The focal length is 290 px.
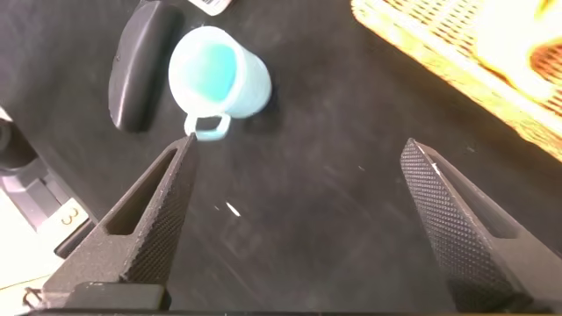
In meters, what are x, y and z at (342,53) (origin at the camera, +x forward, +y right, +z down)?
(0.309, 0.068, -0.117)

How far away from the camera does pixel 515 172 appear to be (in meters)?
0.263

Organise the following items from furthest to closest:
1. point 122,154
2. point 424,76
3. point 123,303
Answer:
point 122,154 → point 424,76 → point 123,303

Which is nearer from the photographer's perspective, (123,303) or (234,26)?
(123,303)

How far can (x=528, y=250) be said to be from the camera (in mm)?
75

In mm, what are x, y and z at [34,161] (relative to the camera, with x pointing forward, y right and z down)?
(534, -463, 0)

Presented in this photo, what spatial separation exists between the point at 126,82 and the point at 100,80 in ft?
0.332

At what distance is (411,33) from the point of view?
0.743 ft

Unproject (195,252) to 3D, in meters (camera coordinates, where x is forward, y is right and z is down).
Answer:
(0.393, -0.116, 0.126)

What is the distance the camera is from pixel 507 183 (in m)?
0.266

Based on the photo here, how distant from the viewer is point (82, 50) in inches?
17.43

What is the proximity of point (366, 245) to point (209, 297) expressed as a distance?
0.228m

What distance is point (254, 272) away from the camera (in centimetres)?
36.5

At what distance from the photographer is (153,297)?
0.207ft

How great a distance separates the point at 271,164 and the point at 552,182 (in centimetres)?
27.2

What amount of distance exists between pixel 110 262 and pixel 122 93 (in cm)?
36.0

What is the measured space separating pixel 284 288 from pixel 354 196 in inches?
5.73

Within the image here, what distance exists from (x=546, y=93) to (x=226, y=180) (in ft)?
1.036

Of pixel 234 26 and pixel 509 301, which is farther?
pixel 234 26

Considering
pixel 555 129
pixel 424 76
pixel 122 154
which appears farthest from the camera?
pixel 122 154

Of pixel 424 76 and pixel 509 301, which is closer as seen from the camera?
pixel 509 301

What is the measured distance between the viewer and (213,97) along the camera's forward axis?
12.19 inches

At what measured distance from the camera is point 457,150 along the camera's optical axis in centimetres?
27.9
